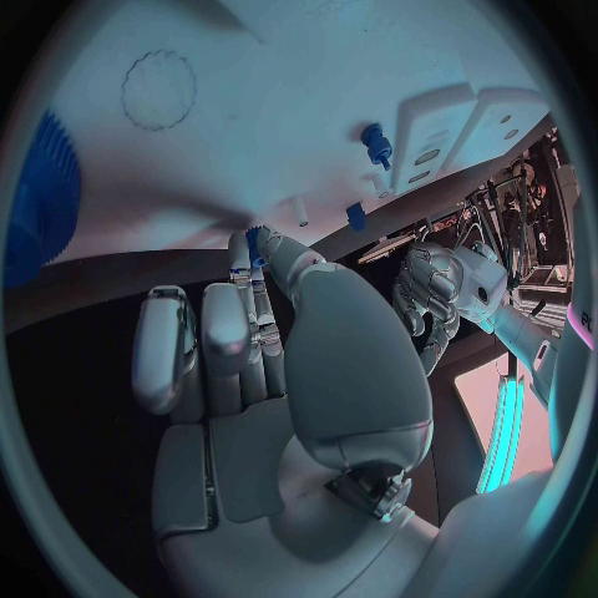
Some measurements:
Prompt: Quick one: depth of the spot at pixel (360,218)? [mm]
Response: 174 millimetres

Prompt: I need to know which is nearer the camera, the spot at pixel (212,193) or the spot at pixel (302,189).
Response: the spot at pixel (212,193)

Prompt: Seen from the camera, which is farther off, the spot at pixel (155,212) or the spot at pixel (162,239)?
Response: the spot at pixel (162,239)

Prompt: Find the depth of the spot at pixel (290,147). [mm]
Response: 72 millimetres

Prompt: the camera and the spot at pixel (259,165) less than 100 millimetres apart?
Response: yes

Prompt: In the actual world, the spot at pixel (259,165) is how far from the spot at pixel (360,218)? [mm]
Response: 136 millimetres

